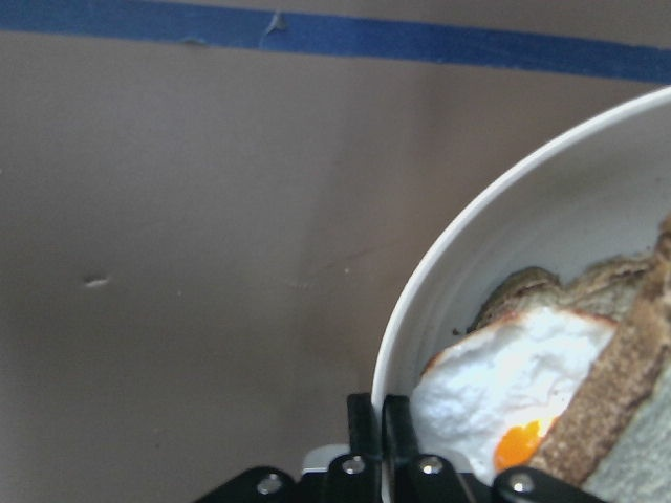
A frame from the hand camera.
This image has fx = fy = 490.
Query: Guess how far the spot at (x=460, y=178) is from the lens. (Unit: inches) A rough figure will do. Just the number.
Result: 6
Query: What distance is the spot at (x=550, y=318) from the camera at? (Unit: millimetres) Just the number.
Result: 146
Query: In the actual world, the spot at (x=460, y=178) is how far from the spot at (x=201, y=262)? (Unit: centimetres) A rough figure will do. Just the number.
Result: 8
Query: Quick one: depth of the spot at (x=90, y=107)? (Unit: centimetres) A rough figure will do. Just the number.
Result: 13
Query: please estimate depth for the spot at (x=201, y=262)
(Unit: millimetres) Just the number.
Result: 148
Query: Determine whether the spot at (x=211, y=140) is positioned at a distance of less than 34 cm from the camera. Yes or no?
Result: Yes.
